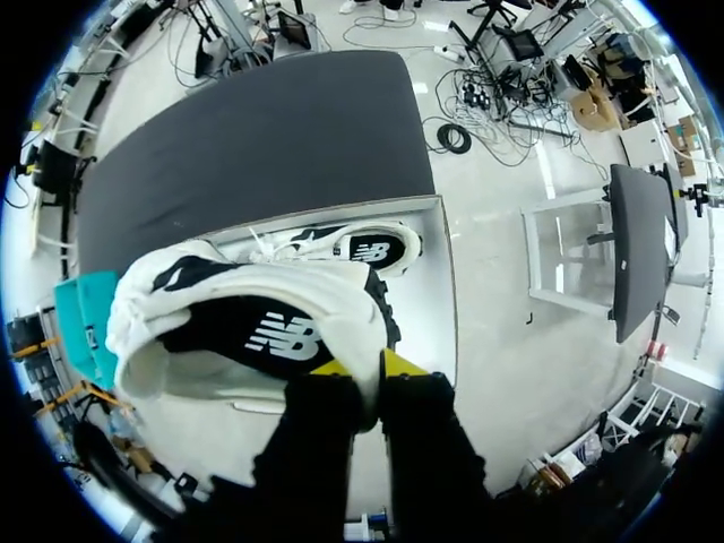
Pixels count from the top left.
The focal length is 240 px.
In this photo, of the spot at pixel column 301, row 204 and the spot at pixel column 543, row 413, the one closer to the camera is the spot at pixel column 301, row 204.
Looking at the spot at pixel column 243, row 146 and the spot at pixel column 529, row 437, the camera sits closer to the spot at pixel column 243, row 146.
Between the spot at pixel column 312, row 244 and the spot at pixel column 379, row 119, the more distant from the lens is the spot at pixel column 379, row 119.
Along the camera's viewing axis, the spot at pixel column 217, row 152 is 37.1 cm out.
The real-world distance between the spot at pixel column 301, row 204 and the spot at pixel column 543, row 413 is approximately 244.7 cm.
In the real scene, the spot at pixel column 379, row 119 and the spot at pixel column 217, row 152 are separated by 32.7 cm, point to point.
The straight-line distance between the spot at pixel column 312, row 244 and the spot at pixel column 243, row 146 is 27.4 cm.
